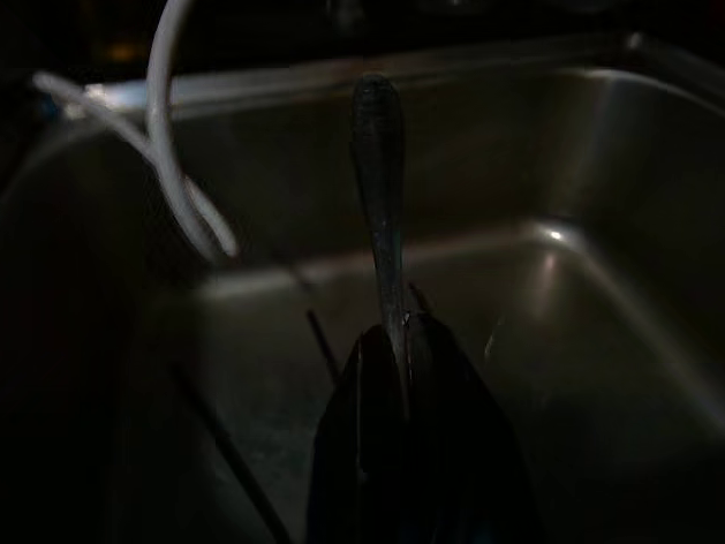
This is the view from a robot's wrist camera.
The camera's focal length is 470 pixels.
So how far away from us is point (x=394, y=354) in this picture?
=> Estimated at 8.9 centimetres.
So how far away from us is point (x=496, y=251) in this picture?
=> Estimated at 45.0 centimetres.
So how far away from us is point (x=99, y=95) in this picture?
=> Estimated at 27.7 centimetres.
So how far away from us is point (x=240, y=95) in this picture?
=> Estimated at 29.3 centimetres.
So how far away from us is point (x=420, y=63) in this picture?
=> Estimated at 32.1 centimetres.
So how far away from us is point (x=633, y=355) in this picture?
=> Estimated at 38.9 centimetres.
